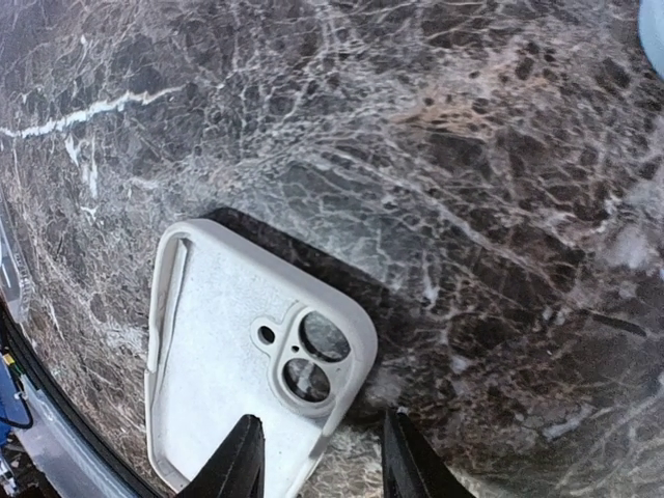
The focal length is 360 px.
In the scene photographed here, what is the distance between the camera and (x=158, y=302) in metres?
0.13

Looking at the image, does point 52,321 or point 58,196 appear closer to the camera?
point 58,196

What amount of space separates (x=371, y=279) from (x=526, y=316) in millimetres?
40

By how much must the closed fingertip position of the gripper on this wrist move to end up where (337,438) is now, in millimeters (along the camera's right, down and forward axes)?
(5, 10, 12)

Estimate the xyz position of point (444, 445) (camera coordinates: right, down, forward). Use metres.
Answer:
(0.029, 0.046, 0.072)

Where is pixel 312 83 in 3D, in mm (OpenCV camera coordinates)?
(-2, -43, 85)

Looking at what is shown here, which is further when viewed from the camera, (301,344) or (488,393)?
(301,344)

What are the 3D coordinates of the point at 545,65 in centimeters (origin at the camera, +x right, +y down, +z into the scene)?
(4.9, -4.1, 6.1)

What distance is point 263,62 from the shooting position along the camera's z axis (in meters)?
0.09

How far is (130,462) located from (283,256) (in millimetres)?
214

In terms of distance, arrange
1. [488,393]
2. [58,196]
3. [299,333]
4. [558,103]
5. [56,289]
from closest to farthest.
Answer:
[558,103] → [488,393] → [299,333] → [58,196] → [56,289]

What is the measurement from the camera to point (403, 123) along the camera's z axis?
0.08 metres

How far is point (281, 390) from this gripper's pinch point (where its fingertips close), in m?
0.02

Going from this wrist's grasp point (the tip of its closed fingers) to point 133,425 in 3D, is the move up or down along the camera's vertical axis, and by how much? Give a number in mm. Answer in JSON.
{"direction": "down", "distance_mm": 52}

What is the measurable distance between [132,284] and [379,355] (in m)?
0.11

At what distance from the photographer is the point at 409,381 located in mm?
91

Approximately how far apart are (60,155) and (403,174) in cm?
17.5

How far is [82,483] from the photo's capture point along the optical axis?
0.29 metres

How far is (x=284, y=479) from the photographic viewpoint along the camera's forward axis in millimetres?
121

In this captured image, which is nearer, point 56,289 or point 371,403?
point 371,403

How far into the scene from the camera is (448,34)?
6.8cm

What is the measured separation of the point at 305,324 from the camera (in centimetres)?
10.1

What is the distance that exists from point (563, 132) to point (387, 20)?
49 mm

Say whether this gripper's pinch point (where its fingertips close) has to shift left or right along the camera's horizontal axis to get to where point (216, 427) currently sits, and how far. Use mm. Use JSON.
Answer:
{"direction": "left", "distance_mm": 45}

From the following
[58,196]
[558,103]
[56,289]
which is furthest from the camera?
[56,289]

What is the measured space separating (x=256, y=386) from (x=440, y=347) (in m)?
0.06

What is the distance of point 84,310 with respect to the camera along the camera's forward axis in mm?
166
